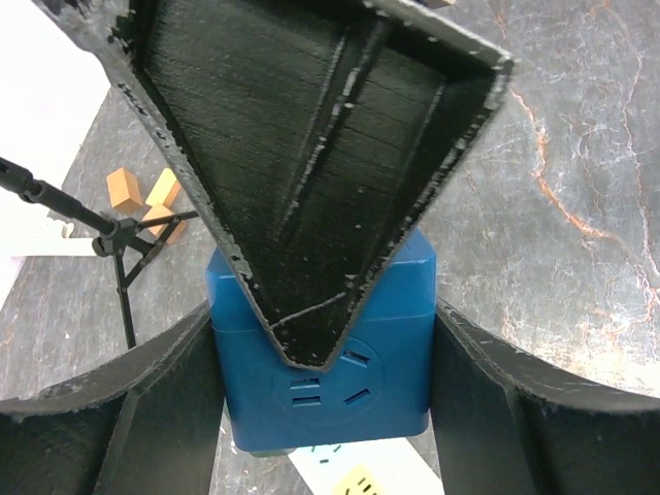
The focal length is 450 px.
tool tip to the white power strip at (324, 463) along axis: 0.009m
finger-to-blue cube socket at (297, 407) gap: 0.036m
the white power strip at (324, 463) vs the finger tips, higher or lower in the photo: lower
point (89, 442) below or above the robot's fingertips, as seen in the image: below
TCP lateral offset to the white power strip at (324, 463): left 0.005m
